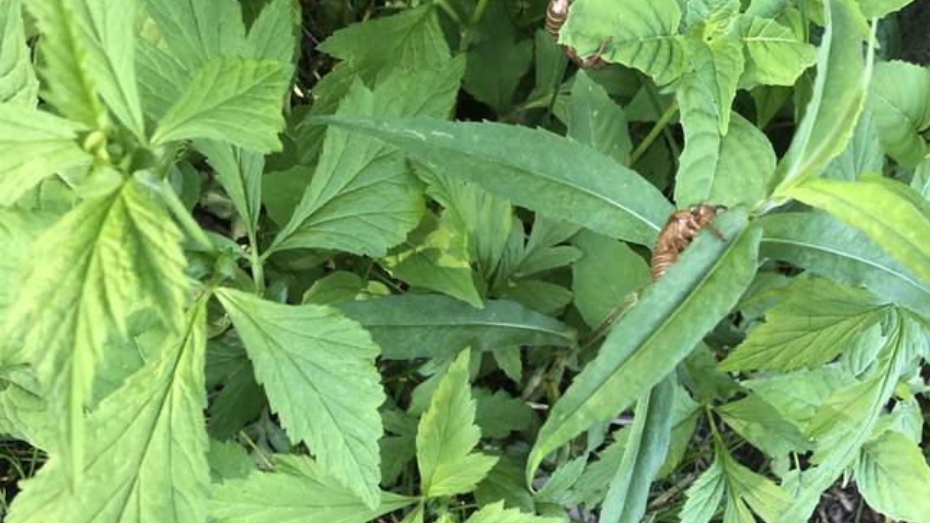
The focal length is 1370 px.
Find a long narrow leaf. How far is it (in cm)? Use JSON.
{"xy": [532, 172], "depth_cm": 41.0}
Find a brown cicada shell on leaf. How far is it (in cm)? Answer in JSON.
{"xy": [556, 29], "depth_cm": 46.7}
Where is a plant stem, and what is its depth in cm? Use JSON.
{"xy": [178, 210], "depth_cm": 34.5}
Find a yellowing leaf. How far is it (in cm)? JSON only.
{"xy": [94, 292], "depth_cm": 31.1}
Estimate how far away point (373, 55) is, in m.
0.510
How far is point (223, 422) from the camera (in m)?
0.484
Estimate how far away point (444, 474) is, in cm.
45.8
